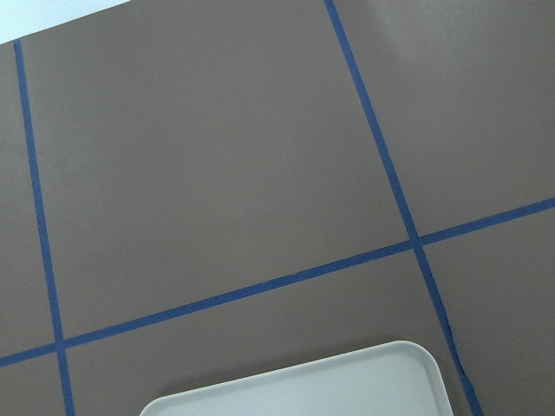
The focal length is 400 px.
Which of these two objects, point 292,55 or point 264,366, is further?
point 292,55

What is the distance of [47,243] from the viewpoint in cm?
47.0

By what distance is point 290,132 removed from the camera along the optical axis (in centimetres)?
46.4

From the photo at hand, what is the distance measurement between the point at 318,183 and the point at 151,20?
0.31 m

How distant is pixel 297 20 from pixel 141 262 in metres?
0.34

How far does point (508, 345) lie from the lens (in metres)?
0.39

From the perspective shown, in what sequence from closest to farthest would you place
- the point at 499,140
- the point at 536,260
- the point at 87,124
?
the point at 536,260
the point at 499,140
the point at 87,124

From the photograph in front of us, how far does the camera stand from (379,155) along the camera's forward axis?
1.467ft

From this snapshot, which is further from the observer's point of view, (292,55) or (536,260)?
(292,55)

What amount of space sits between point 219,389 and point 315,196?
0.739ft

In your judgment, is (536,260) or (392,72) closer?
(536,260)

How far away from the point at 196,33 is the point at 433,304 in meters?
0.42

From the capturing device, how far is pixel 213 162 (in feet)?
1.53

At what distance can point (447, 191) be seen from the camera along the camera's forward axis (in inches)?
16.94

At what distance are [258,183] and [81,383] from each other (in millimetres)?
289

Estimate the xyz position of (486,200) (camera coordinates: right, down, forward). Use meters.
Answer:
(0.220, -0.010, 0.424)

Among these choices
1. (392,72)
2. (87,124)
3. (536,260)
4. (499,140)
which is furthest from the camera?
(87,124)

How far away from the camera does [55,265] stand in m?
0.46

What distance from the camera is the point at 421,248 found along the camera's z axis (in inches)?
16.61

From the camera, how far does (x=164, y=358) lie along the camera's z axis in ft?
1.40

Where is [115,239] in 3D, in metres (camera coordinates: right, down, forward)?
(-0.185, 0.033, 0.461)

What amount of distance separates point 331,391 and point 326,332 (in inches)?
2.22

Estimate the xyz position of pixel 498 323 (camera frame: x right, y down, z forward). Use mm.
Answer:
(218, 112, 398)
